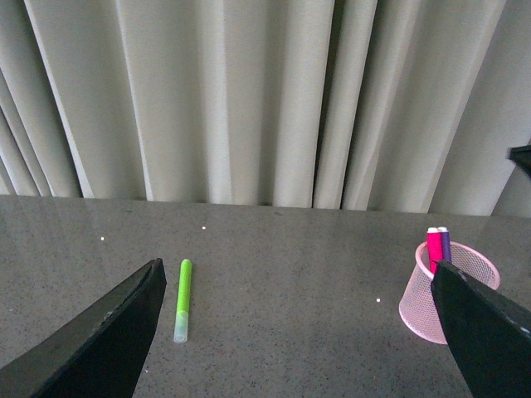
Centering the tool tip on the lime-green marker seen at (183, 298) calls for a sideways translation of 12 cm to the left.
For the fingertips to be even with the purple pen seen at (445, 234), the arm must advance 24 cm.
The estimated depth of the lime-green marker seen at (183, 298) from the camera is 43 cm.
